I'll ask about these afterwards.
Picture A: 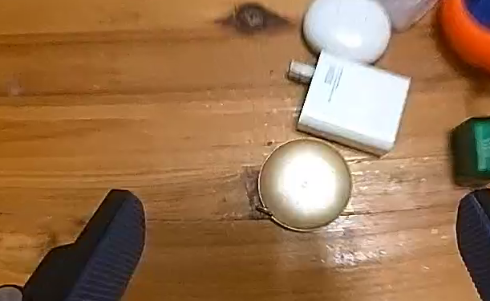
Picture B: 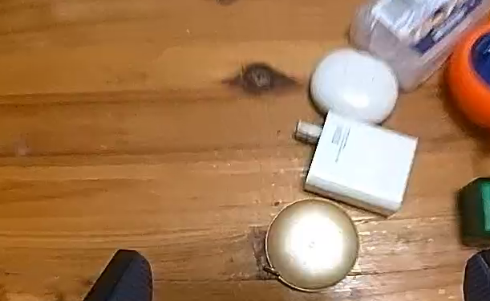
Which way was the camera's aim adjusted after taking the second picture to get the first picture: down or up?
Down
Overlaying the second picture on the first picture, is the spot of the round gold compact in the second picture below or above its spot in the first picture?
Below
